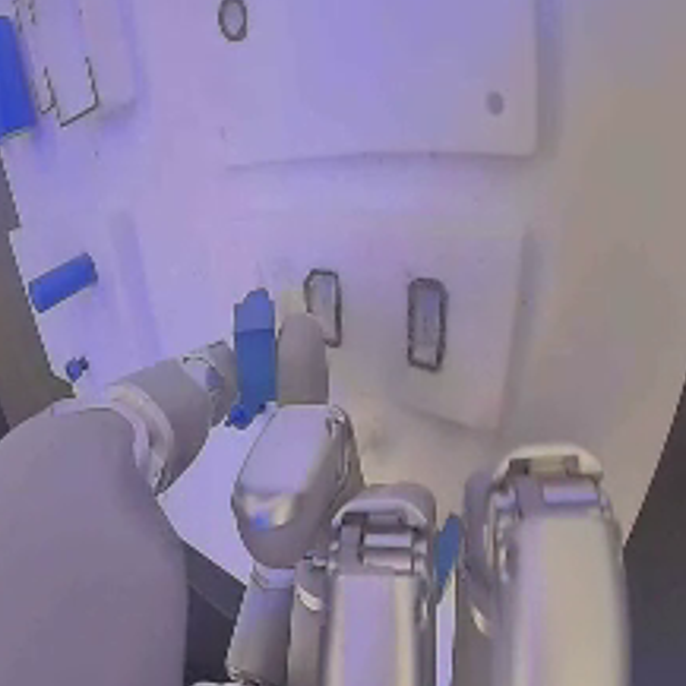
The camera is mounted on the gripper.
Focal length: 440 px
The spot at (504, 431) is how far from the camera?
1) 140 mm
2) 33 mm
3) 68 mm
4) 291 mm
1
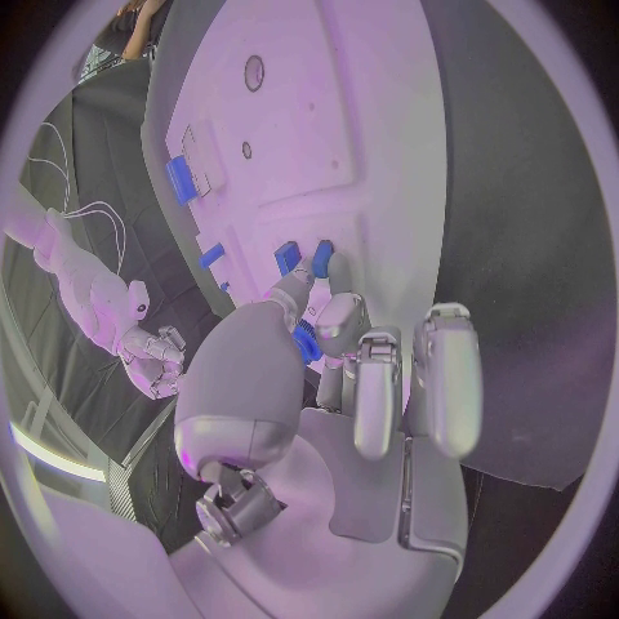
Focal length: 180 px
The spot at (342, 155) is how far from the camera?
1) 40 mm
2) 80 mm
2
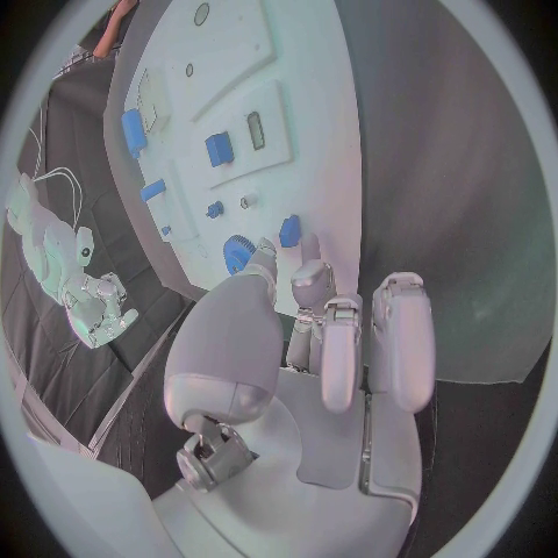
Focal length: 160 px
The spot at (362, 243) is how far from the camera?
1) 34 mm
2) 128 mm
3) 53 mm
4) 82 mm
2
